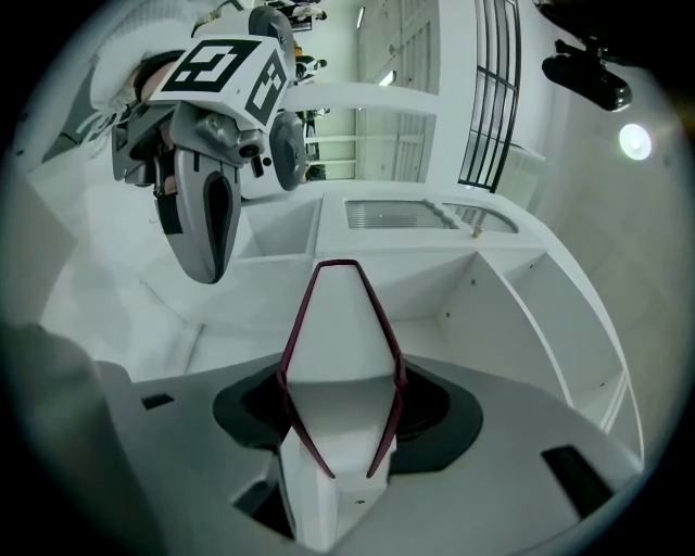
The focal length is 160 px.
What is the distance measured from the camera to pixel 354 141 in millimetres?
4544

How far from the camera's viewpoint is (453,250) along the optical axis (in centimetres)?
27.6

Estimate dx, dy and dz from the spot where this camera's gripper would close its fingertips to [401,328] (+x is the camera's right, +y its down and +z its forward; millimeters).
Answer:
(151, 94, 320)

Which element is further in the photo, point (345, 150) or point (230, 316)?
point (345, 150)

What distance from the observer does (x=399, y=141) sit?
2145mm

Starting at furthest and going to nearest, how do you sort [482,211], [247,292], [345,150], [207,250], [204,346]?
[345,150], [482,211], [204,346], [247,292], [207,250]

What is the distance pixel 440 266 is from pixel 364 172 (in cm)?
500.0

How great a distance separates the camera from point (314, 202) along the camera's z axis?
451 mm

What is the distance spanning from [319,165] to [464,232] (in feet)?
20.52

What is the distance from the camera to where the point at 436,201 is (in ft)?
1.41

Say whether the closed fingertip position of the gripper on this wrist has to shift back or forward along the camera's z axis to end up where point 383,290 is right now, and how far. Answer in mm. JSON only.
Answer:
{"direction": "forward", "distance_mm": 233}

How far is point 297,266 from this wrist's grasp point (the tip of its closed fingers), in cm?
19.9

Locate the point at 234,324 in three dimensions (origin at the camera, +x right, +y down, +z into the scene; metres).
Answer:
(-0.320, 0.138, 0.395)

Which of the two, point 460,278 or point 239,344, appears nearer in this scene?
point 460,278

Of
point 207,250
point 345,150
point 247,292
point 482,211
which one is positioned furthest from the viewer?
point 345,150

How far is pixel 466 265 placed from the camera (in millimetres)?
305

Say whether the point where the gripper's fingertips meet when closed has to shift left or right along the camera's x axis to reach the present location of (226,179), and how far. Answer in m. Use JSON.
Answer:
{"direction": "left", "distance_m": 0.102}

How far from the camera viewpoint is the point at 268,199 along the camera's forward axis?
3.326 ft

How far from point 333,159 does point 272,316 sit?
6180 mm

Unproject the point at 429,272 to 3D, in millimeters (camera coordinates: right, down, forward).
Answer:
(163, -6, 311)

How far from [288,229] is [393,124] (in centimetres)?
305.6

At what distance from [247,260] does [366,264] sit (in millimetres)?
214

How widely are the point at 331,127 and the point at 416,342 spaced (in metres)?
6.05

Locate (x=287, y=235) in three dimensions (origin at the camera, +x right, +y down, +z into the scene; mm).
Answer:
(-202, -132, 515)

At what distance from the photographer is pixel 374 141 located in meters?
3.29

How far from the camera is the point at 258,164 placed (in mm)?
747

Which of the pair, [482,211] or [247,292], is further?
[482,211]
